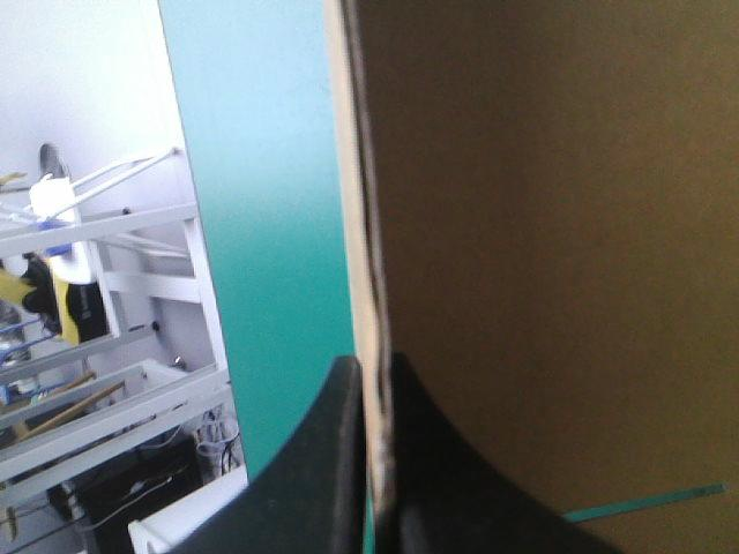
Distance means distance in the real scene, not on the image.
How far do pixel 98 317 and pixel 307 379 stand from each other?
2957mm

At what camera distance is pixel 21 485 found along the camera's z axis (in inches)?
62.65

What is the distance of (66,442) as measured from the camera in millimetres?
1589

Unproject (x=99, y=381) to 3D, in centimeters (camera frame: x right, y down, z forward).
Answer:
(-127.5, 64.2, 277.3)

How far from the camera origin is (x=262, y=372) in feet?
1.61

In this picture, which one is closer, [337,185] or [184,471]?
[337,185]

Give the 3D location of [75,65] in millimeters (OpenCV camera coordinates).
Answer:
(-1273, -809, 2540)

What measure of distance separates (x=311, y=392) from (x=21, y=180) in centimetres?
338.4

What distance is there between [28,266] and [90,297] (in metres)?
0.48

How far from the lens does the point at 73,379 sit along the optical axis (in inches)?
133.04

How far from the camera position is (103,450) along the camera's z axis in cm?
173.1

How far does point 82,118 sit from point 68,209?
2.314 feet

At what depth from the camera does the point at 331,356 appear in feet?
1.36

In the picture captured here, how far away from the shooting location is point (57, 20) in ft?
8.44

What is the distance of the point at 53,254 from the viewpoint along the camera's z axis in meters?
2.70

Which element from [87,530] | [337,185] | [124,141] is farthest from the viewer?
[124,141]

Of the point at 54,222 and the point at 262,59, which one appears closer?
the point at 262,59

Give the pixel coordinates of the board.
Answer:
(543, 231)
